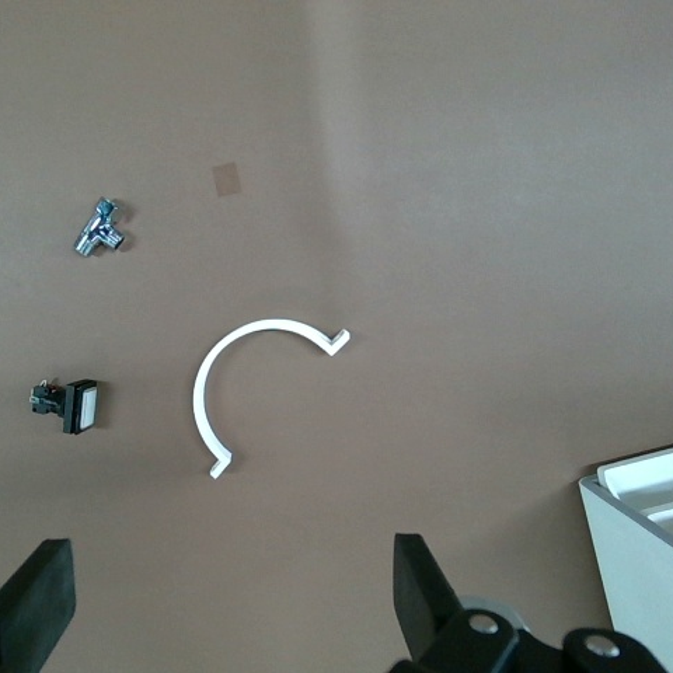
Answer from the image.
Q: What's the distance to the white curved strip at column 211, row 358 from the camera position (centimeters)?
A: The camera is 54.6 centimeters from the white curved strip at column 211, row 358.
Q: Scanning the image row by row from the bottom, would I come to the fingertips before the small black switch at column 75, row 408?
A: Yes.
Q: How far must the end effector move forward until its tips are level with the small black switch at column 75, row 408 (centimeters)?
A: 36.5 centimeters from the fingertips.
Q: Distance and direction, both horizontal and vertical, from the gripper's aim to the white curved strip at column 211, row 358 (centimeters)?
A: Just 5.0 centimeters to the left and 1.3 centimeters up.
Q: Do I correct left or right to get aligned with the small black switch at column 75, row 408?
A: Hmm, left.
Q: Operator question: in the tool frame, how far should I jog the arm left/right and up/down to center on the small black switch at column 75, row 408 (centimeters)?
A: To center the small black switch at column 75, row 408 on the tool axis, the gripper moves 18.2 centimeters to the left and 3.5 centimeters down.
